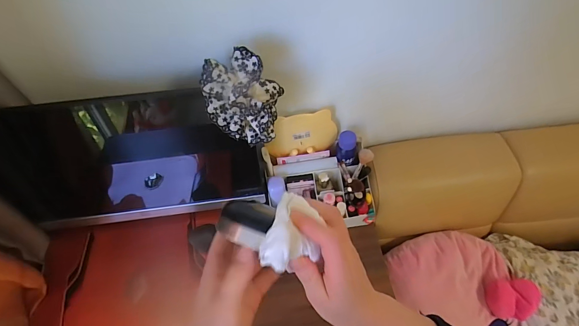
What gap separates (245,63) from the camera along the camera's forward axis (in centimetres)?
44.8

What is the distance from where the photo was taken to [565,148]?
99.1 centimetres

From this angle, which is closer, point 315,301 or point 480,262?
point 315,301

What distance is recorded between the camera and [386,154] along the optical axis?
1004 millimetres

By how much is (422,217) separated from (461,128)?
0.266m

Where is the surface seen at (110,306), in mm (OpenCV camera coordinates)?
(-357, 286, 653)

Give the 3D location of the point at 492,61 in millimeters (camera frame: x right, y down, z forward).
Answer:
(473, -237, 757)

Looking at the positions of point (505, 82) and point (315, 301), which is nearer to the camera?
point (315, 301)

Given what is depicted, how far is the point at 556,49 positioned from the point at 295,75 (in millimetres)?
926

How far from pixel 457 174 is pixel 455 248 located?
0.200 meters

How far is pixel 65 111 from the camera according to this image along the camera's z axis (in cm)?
72.5

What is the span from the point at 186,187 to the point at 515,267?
0.796 meters

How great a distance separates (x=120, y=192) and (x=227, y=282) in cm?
65.6

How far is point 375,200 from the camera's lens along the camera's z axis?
2.329 feet

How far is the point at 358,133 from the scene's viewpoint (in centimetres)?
73.9

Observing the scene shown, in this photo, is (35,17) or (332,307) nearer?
(332,307)

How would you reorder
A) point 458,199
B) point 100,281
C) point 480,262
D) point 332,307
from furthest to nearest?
1. point 458,199
2. point 480,262
3. point 100,281
4. point 332,307

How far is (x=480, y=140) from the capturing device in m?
0.774

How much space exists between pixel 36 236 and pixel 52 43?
0.389m

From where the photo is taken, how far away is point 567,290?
0.713 metres

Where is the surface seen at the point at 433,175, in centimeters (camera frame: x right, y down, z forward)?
(39.5, 3.4, 89.4)

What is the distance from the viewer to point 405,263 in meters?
0.734

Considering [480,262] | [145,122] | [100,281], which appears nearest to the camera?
[100,281]
